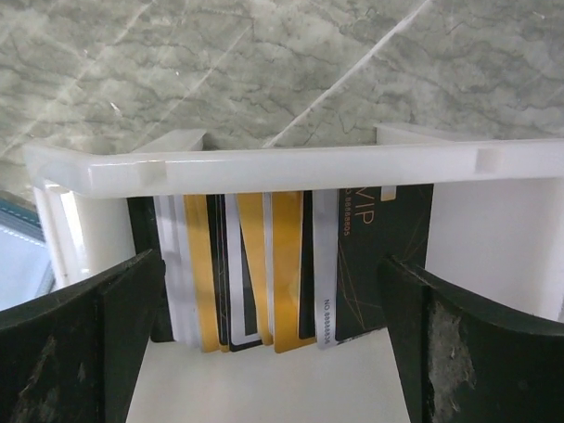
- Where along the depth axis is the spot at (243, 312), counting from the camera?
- 17.1 cm
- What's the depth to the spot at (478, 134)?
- 17.8 cm
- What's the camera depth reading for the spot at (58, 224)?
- 13.4 cm
